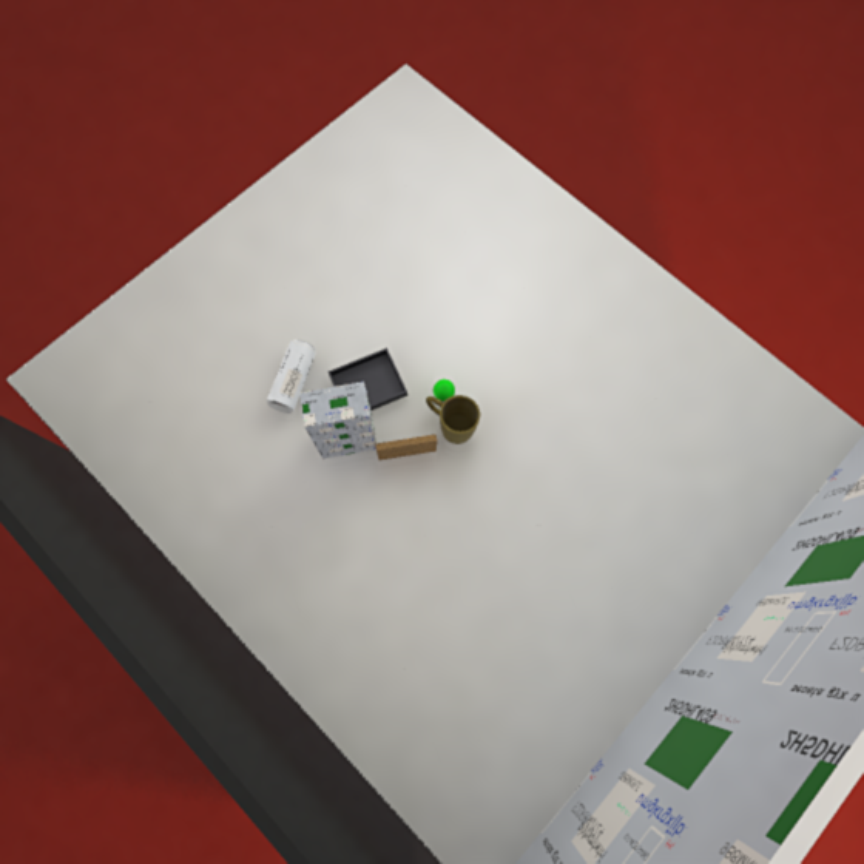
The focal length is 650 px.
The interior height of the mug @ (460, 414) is 3.3 in.
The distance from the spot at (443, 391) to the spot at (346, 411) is 9.6 in.
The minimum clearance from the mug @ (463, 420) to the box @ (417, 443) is 0.7 in.
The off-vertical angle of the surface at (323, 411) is 90°.
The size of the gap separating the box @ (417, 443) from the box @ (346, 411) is 0.4 in.
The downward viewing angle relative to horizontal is 73°.
